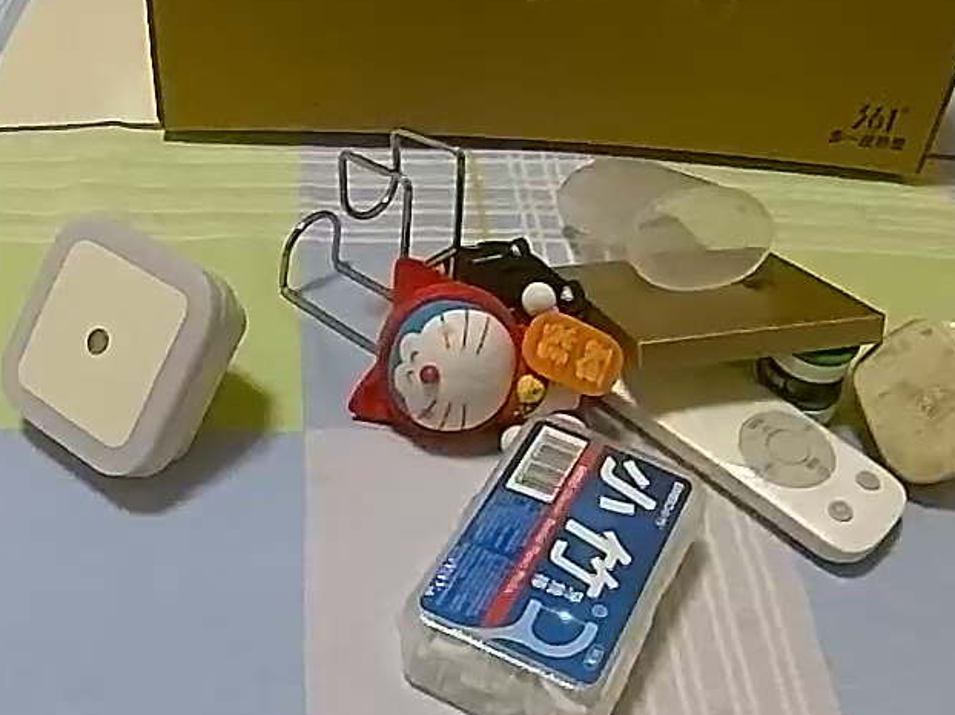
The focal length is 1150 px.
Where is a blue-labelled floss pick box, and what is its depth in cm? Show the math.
Location: (559, 577)
Edge pixels: (455, 535), (653, 628)
Apparent size = √((653 − 455)² + (628 − 535)²) = 219 px
Real size ≈ 5.6 cm
Depth = focal length × real size / apparent size = 1150 × 5.6 / 219 = 29.4 cm
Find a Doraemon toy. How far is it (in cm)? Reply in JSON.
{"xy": [456, 369], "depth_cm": 32.3}
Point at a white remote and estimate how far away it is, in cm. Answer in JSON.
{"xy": [802, 477], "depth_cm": 33.2}
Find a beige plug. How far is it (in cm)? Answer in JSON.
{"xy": [928, 401], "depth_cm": 33.7}
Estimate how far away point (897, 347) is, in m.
0.342
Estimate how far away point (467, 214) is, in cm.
43.0
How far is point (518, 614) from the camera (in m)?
0.277
